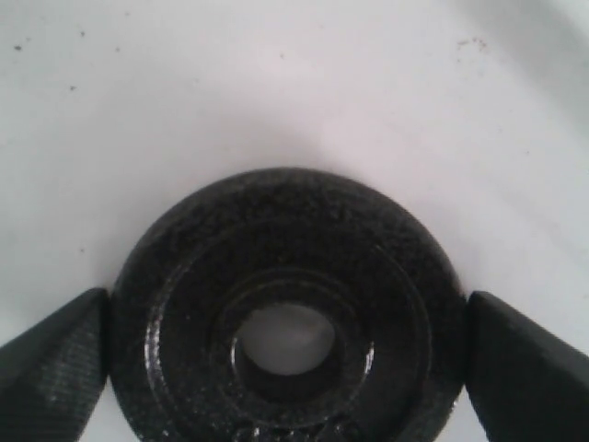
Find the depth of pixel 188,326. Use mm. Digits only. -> 98
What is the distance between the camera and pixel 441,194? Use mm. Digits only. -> 99
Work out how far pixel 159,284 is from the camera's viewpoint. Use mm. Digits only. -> 96
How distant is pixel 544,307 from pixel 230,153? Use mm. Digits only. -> 79
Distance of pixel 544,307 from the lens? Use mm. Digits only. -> 105
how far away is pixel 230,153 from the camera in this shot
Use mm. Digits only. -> 93
